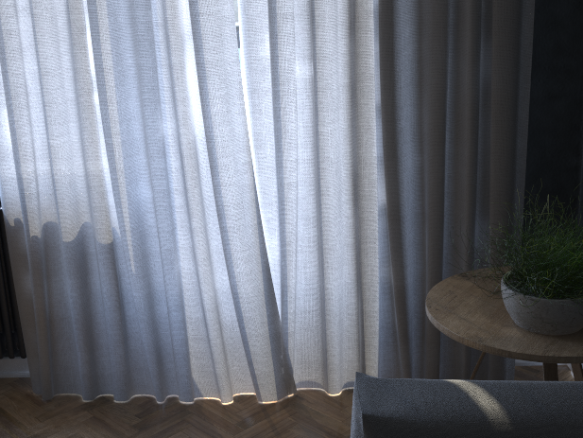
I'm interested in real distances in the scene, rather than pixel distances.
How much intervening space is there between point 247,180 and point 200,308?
0.50 meters

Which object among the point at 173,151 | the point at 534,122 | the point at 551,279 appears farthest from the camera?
the point at 534,122

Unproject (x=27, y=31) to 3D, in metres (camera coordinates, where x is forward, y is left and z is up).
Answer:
(2.73, 0.88, 0.63)

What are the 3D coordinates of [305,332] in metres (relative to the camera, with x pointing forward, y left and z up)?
(3.08, -0.05, -0.41)

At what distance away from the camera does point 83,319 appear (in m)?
3.00

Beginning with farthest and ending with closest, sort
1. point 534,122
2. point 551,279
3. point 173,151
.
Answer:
point 534,122 → point 173,151 → point 551,279

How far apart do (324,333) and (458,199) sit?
67 centimetres

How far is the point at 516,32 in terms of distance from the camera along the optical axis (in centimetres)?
272

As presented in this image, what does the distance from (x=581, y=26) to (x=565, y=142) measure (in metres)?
0.40

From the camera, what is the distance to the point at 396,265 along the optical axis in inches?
116

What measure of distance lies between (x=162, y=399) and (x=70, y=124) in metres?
1.06

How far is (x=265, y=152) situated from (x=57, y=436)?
1220 millimetres

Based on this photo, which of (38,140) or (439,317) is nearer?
(439,317)

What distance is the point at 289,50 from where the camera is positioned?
271 centimetres

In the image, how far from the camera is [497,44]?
272 centimetres

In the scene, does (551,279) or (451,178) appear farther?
(451,178)

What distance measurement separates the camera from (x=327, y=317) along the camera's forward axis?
9.85ft

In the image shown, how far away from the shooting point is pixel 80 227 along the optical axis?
2926 mm

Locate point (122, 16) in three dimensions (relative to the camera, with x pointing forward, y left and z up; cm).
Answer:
(271, 56, 67)

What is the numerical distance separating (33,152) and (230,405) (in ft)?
3.75

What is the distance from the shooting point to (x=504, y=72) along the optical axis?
2.74m

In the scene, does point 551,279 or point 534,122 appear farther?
point 534,122

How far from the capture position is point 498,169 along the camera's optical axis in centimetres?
284
